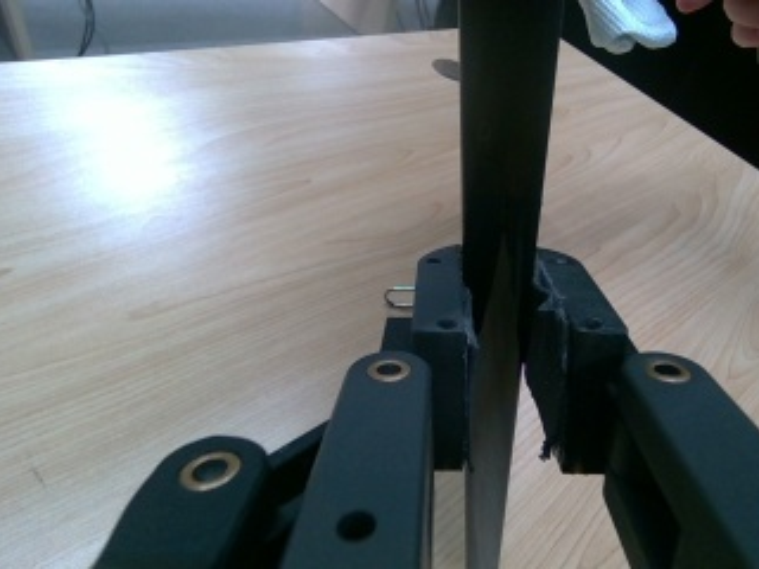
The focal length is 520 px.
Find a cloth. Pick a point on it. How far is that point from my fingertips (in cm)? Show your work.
Where the fingertips would meet: at (489, 293), depth ≈ 11.2 cm
Cloth: at (655, 32), depth ≈ 30.2 cm
Forward = object depth - fingertip depth = 30.2 - 11.2 = 19.0 cm
Right of the fingertips ≈ 11.5 cm
Down from the fingertips ≈ -15.1 cm
Total distance = √(forward² + right² + down²) = √(19.0² + 11.5² + (-15.1)²) = 26.9 cm
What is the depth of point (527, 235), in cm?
8.8
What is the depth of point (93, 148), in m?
0.322
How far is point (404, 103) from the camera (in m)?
0.469
